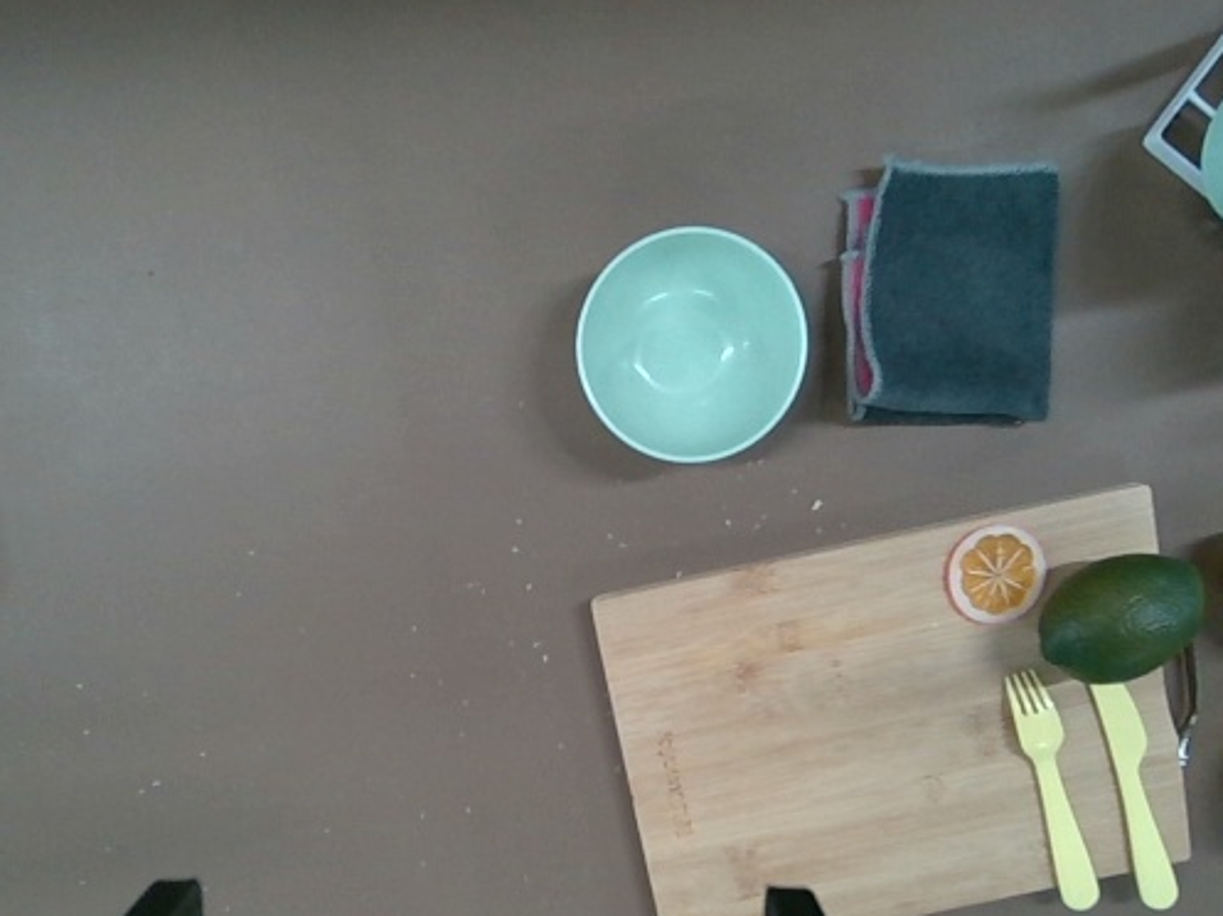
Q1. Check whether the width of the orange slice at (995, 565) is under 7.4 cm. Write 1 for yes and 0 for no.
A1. 1

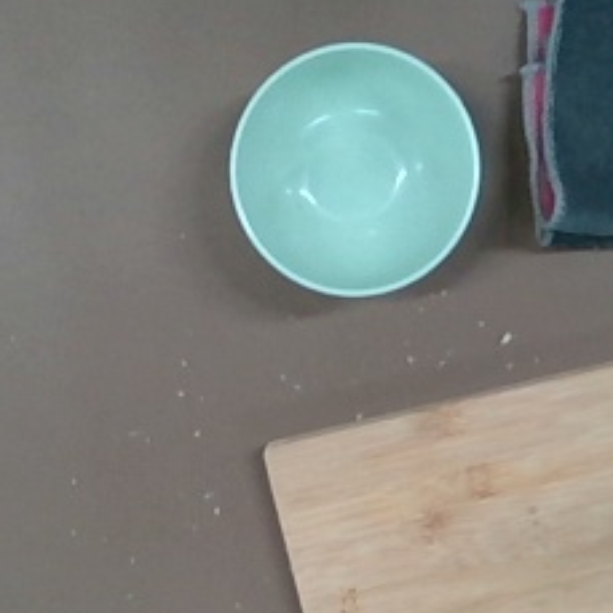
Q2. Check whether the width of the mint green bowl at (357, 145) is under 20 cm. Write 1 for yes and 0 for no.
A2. 1

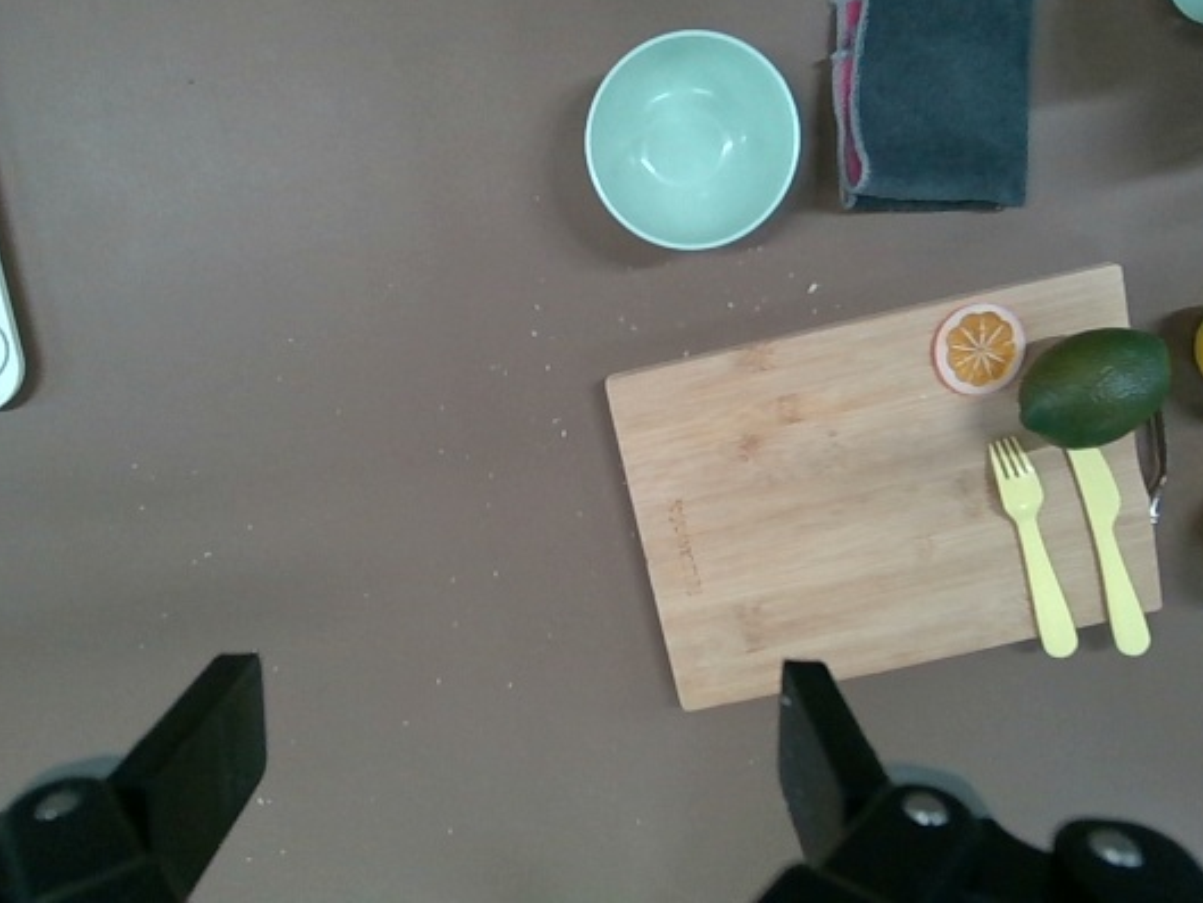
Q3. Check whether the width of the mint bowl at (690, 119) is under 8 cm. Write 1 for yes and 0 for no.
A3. 0

